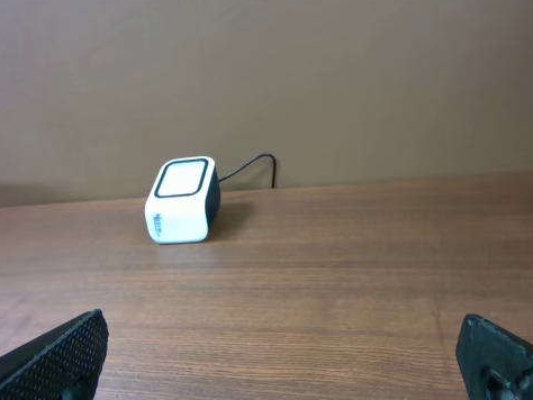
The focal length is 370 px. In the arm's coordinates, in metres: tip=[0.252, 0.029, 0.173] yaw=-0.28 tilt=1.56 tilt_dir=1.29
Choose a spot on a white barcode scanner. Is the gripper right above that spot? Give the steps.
White barcode scanner: pixel (184, 198)
Where the gripper would land: below the image
Gap right in the image: about -0.154 m
Gap up in the image: about 0.382 m
Image right, in the arm's axes = (cos(yaw), sin(yaw)) = (cos(-0.28), sin(-0.28)) = (0.961, -0.276)
Image up, in the arm's axes = (-sin(yaw), cos(yaw)) = (0.276, 0.961)
Move = gap right * image right + gap up * image up = -0.154 * (0.961, -0.276) + 0.382 * (0.276, 0.961) = (-0.043, 0.410) m
New position = tip + move = (0.252, 0.029) + (-0.043, 0.410) = (0.209, 0.439) m
Length of the move = sqrt((-0.043)^2 + 0.410^2) = 0.412 m
Lined up (within 0.02 m)? 0.412 >= 0.02, so no
